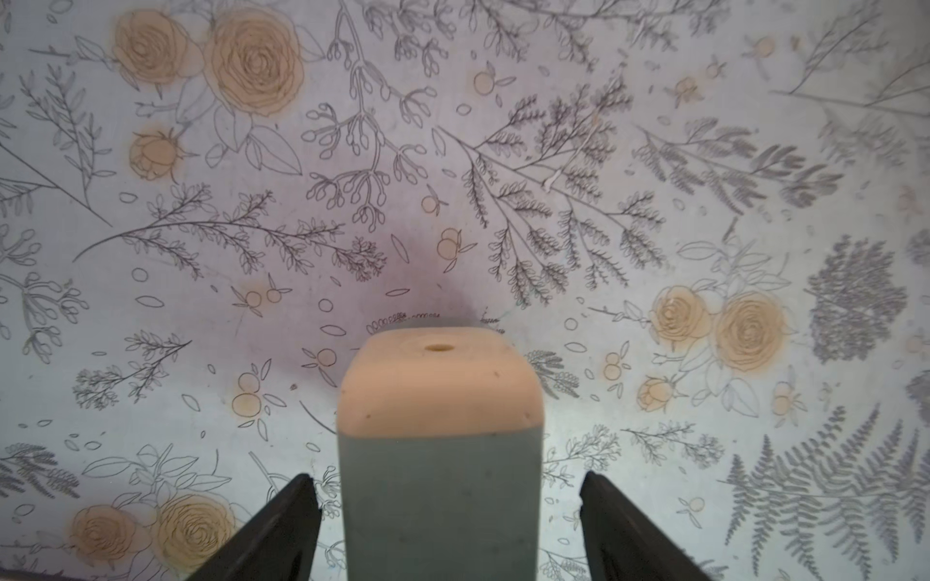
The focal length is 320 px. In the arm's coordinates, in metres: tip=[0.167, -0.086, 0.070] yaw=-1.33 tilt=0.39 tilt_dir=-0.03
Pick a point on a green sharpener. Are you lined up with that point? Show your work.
Green sharpener: at (439, 453)
Going straight down, the gripper lands at: (453, 484)
Offset right in the image ≈ -0.005 m
Offset up in the image ≈ 0.019 m
Image right, in the arm's axes = (cos(yaw), sin(yaw)) = (cos(-1.33), sin(-1.33)) = (0.238, -0.971)
Image up, in the arm's axes = (-sin(yaw), cos(yaw)) = (0.971, 0.238)
Move = offset right * image right + offset up * image up = -0.005 * (0.238, -0.971) + 0.019 * (0.971, 0.238) = (0.017, 0.009) m
New position = tip + move = (0.167, -0.086) + (0.017, 0.009) = (0.184, -0.077) m
Distance to move = sqrt(0.017^2 + 0.009^2) = 0.019 m
Lined up (within 0.02 m)? 0.019 < 0.02, so yes
